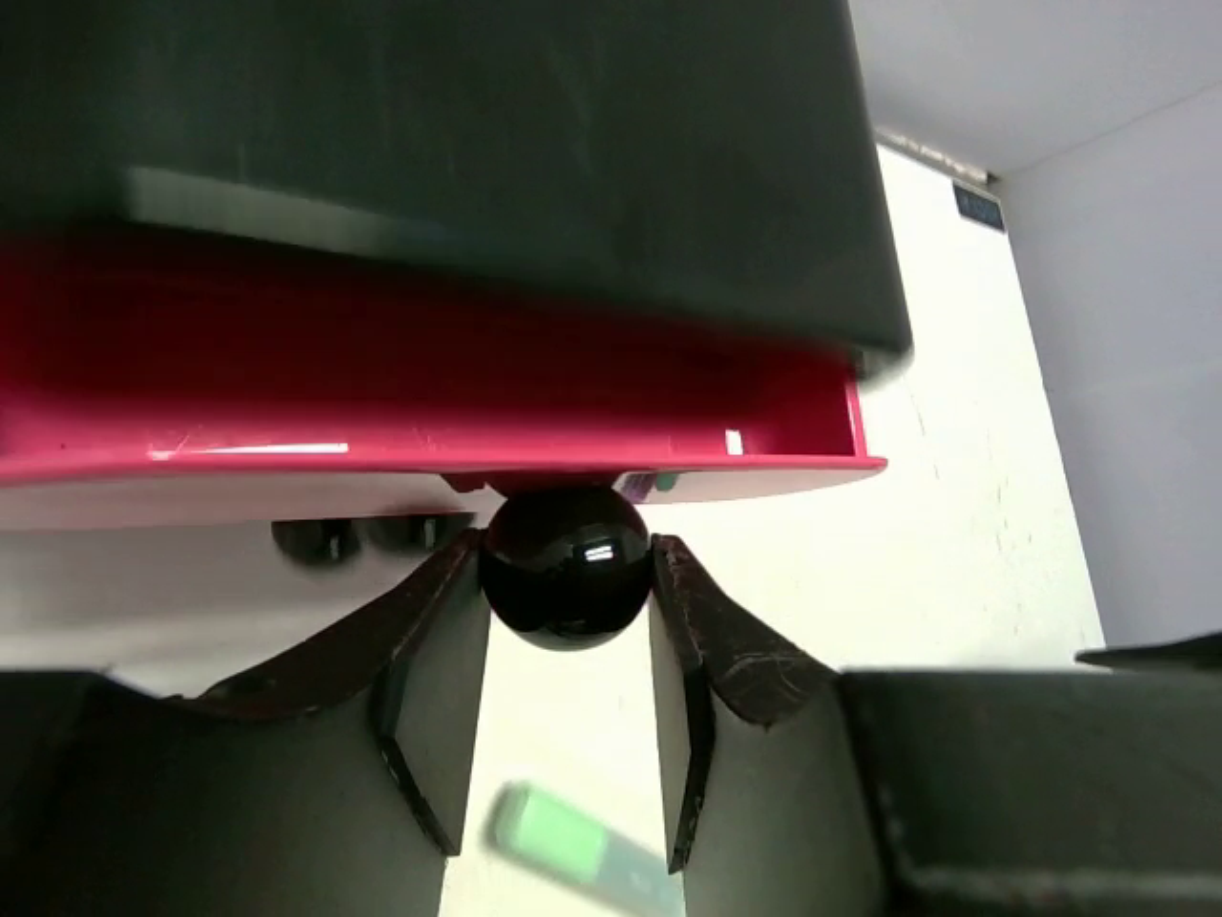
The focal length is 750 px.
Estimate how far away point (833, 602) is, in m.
0.44
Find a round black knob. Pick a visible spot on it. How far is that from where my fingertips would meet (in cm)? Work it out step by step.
Where the fingertips would meet: pixel (569, 550), depth ~ 14.9 cm
Round black knob: pixel (566, 574), depth ~ 12.1 cm
Ahead = object depth - fingertip depth = 12.1 - 14.9 = -2.8 cm
Right of the fingertips ~ 0.0 cm
Down from the fingertips ~ 0.1 cm
Straight-line distance = sqrt(ahead**2 + right**2 + down**2) = sqrt((-2.8)**2 + 0.0**2 + 0.1**2) = 2.8 cm
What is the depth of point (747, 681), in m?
0.08
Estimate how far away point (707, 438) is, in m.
0.19
